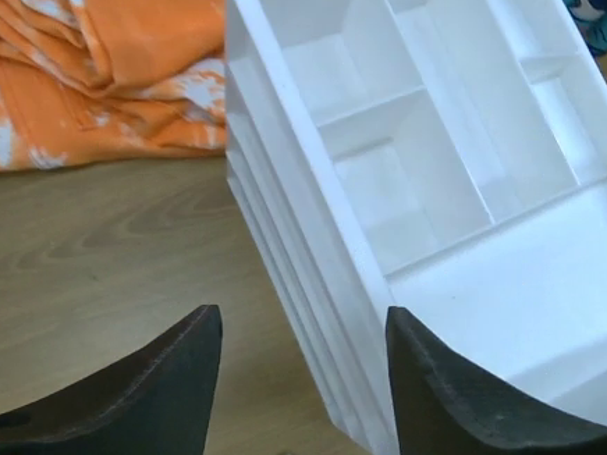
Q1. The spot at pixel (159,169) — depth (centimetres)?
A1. 46.3

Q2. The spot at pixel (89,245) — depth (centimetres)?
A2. 44.3

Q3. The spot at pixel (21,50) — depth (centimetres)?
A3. 42.0

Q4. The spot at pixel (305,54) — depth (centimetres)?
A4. 26.7

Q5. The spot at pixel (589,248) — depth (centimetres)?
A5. 26.6

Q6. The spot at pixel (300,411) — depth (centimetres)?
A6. 43.6

